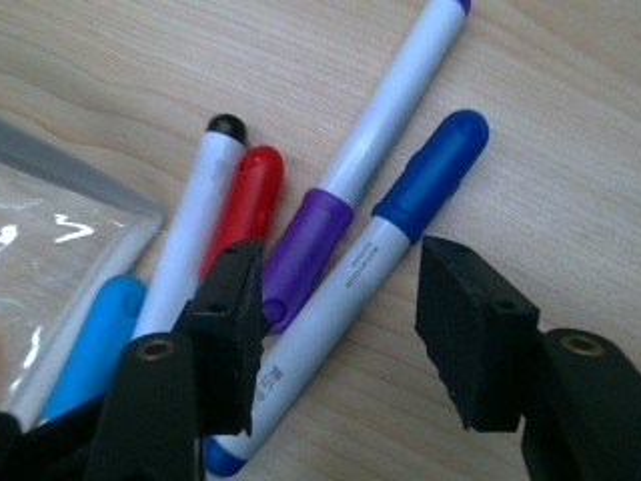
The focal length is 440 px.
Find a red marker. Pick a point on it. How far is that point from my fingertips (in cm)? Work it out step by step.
Where the fingertips would meet: at (338, 265), depth ≈ 11.2 cm
Red marker: at (259, 175), depth ≈ 14.0 cm
Forward = object depth − fingertip depth = 14.0 − 11.2 = 2.8 cm
Right of the fingertips ≈ -2.3 cm
Down from the fingertips ≈ -2.7 cm
Total distance = √(forward² + right² + down²) = √(2.8² + (-2.3)² + (-2.7)²) = 4.5 cm
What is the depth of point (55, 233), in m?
0.16
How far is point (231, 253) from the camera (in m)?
0.09
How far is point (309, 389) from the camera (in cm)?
13.8
